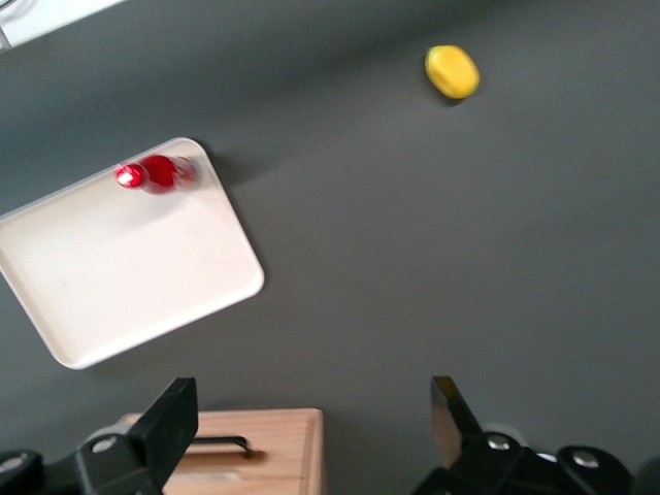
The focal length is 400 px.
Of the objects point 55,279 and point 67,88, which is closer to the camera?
point 67,88

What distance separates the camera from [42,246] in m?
0.613

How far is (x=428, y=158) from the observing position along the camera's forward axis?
616 mm

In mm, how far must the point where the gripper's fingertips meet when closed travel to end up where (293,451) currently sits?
486

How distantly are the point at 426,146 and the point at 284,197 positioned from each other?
0.766 ft

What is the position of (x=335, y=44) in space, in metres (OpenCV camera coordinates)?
(0.001, -0.299, 0.581)

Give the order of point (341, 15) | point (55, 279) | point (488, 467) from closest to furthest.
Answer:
point (488, 467) < point (341, 15) < point (55, 279)

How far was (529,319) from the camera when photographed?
0.673 metres

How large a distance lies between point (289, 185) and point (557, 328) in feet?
1.688

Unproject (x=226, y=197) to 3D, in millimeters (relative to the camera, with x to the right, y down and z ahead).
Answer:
(-167, -78, 614)

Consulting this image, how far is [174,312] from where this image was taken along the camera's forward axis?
2.106 ft

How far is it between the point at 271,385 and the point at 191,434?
1.857 ft

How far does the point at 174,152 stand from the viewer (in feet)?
1.954

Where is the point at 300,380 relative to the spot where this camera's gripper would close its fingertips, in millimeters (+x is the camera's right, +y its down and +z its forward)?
(-48, 171, 521)

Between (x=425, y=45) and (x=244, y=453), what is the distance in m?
0.650

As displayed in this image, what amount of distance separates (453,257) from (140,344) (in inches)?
20.98

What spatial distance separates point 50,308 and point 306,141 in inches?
19.26

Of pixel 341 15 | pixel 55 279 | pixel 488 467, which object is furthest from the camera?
pixel 55 279

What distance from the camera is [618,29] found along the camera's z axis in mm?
593

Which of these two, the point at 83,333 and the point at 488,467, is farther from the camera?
the point at 83,333

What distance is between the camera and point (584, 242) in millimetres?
652

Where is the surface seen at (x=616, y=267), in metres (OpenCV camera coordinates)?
(0.474, 0.033, 0.662)

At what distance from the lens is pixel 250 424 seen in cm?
64.3

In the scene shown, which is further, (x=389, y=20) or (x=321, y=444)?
(x=321, y=444)

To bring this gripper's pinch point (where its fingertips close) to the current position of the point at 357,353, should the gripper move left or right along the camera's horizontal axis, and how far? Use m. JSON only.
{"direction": "right", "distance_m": 0.048}

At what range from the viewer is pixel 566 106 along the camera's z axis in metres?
0.610

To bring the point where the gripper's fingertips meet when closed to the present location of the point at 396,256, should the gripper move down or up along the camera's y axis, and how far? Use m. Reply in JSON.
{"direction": "up", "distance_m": 0.040}
